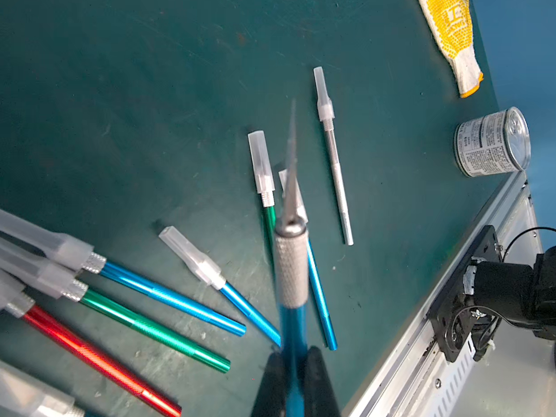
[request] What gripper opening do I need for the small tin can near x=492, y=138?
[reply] 90 millimetres
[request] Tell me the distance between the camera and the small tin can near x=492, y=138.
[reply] 362 millimetres
